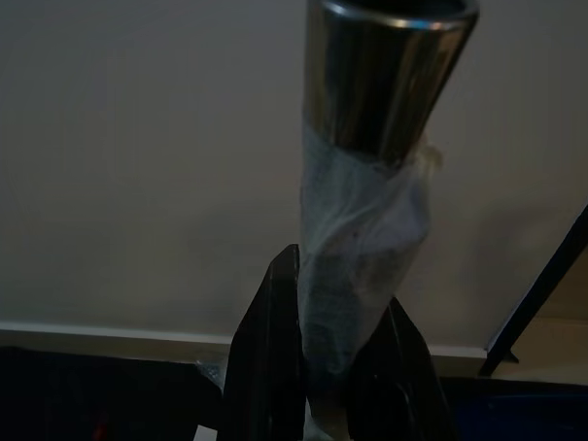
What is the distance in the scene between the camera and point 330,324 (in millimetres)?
60

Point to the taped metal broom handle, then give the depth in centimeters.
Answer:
(363,229), 5.4 centimeters

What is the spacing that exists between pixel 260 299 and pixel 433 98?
0.151 ft

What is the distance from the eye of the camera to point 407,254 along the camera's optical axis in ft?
0.180

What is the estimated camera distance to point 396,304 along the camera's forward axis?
75 millimetres

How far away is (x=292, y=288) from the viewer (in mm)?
74

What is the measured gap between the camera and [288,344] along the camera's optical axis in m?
0.065

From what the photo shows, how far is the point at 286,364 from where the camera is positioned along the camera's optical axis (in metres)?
0.062

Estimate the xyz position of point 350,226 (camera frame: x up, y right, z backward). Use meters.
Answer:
(-0.001, 0.008, -0.054)

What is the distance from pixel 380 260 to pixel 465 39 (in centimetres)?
2.9

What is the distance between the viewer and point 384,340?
0.221 ft

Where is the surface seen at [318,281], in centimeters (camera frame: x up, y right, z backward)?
(-0.9, 0.3, -5.6)

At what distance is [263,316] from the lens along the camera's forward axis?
70 mm
